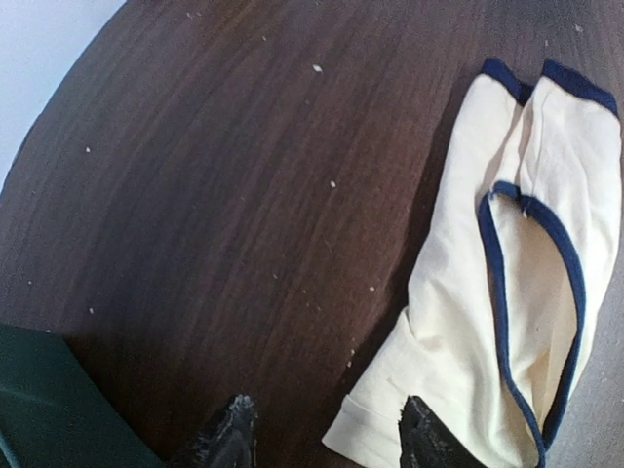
If the green divided organizer box at pixel (59, 423) is the target, which direction of camera turn would worsen the aim, right or left?
Answer:
right
Would the green divided organizer box at pixel (59, 423) mostly fit inside a crop of the image's left half?
Answer:
yes
